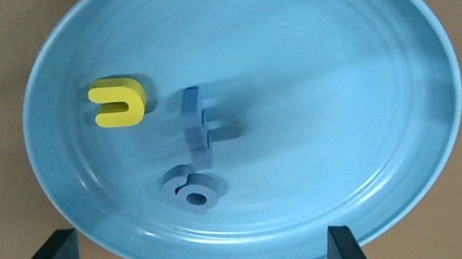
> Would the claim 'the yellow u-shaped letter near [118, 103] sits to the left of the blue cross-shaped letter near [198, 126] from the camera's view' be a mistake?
no
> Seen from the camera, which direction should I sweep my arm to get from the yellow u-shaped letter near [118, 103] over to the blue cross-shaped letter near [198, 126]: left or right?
right
